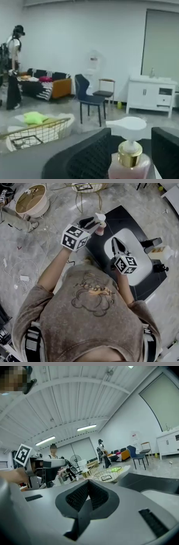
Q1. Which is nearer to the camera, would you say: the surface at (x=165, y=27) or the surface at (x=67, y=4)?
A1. The surface at (x=165, y=27)

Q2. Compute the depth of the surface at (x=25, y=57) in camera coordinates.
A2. 3.91 m

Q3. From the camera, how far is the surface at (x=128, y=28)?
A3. 2.62 m

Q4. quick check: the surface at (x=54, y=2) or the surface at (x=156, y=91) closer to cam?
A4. The surface at (x=156, y=91)

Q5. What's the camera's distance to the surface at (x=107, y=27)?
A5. 2.79 m

